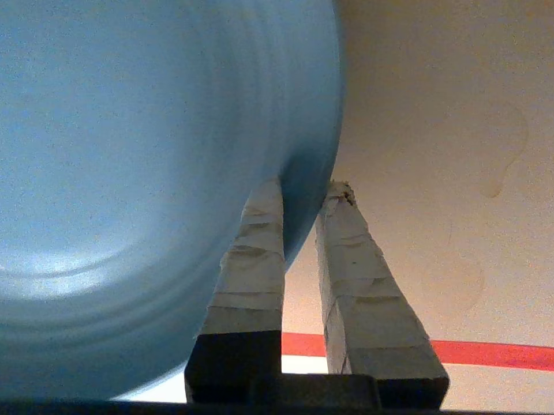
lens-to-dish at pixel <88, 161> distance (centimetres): 16.3
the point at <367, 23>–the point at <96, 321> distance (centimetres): 17.1
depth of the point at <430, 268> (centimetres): 15.8
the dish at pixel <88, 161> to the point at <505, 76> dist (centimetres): 17.9
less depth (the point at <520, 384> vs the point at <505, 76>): point at <505, 76>
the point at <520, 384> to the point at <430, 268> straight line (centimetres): 7.3
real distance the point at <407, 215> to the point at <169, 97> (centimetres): 11.2
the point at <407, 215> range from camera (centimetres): 15.4
